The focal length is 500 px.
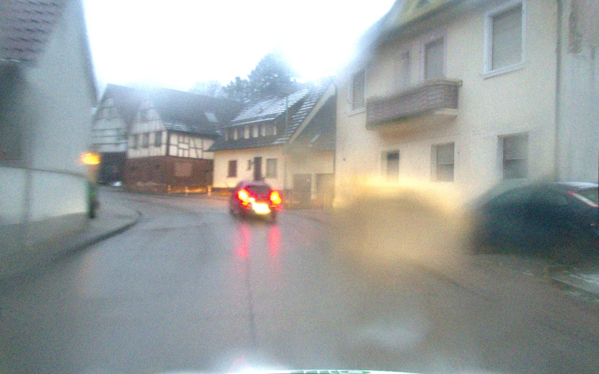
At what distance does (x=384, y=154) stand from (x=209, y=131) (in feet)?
94.2

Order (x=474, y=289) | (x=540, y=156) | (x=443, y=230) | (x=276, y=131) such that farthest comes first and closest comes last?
1. (x=276, y=131)
2. (x=443, y=230)
3. (x=540, y=156)
4. (x=474, y=289)

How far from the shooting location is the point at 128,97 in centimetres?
5679

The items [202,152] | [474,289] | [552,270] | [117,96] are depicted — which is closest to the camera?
[474,289]

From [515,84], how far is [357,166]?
28.2ft

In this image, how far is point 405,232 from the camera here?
51.9 feet

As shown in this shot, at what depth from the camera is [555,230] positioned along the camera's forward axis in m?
9.66

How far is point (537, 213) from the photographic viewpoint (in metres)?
10.1

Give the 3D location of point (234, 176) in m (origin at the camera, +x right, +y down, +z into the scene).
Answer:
(-5.60, -0.57, 40.58)

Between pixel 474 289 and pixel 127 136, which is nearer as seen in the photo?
pixel 474 289

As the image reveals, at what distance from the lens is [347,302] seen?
262 inches

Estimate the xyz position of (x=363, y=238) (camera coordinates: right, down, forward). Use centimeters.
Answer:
(167, 146, 1424)

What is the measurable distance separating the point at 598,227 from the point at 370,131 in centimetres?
1191

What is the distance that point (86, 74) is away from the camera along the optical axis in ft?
44.4

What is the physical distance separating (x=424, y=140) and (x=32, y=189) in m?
12.0

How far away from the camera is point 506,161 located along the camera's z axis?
46.8 ft

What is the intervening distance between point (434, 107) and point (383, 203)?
4886 mm

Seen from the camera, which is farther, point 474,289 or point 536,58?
point 536,58

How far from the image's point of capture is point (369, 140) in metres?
20.6

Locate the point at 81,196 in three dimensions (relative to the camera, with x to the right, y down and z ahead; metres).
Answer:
(-6.05, 0.33, 13.67)

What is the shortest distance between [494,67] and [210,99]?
3803cm

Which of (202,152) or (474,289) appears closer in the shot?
(474,289)

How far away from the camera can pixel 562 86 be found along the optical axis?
12385mm
